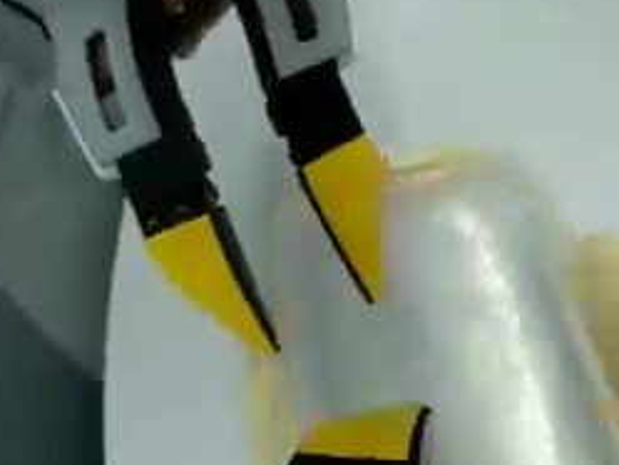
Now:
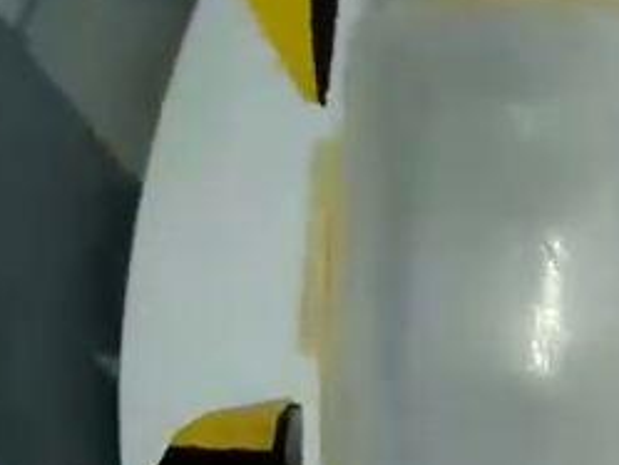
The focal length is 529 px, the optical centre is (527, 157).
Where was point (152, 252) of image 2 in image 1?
[122, 446]
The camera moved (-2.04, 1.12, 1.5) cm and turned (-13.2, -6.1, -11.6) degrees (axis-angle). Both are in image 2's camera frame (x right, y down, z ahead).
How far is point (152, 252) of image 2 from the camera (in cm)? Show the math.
Match in image 1: (122, 446)
Lens distortion: too large to triangulate
Estimated depth ≈ 20.1 cm
